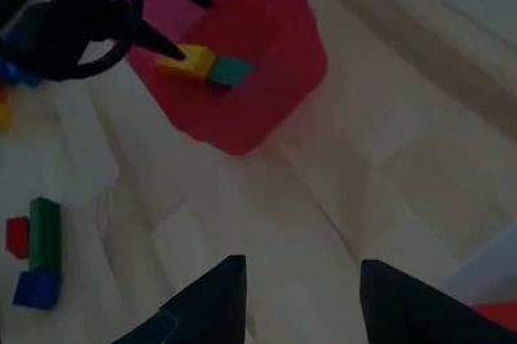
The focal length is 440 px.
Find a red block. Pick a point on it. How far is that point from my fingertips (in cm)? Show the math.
Where the fingertips would meet: pixel (310, 273), depth ≈ 10.9 cm
Red block: pixel (18, 223), depth ≈ 41.9 cm
Forward = object depth - fingertip depth = 41.9 - 10.9 = 31.0 cm
Right of the fingertips ≈ -25.3 cm
Down from the fingertips ≈ 0.4 cm
Total distance = √(forward² + right² + down²) = √(31.0² + (-25.3)² + 0.4²) = 40.0 cm
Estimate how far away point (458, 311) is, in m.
0.075
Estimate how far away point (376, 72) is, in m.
0.324
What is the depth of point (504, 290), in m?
0.241
